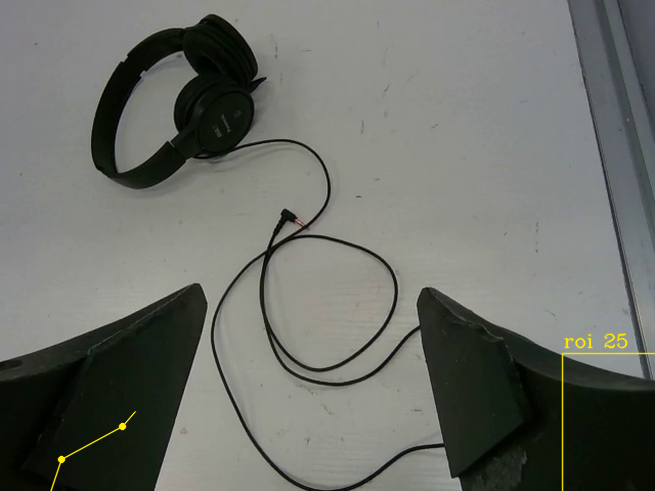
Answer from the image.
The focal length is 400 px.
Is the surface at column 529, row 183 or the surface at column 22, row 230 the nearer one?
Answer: surface at column 529, row 183
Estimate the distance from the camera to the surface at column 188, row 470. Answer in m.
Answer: 0.30
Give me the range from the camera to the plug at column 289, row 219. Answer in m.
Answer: 0.34
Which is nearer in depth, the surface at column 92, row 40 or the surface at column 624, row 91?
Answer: surface at column 624, row 91
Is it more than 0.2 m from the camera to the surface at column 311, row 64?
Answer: yep
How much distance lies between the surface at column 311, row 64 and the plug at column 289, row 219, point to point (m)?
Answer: 0.17
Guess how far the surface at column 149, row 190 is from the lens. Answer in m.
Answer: 0.39
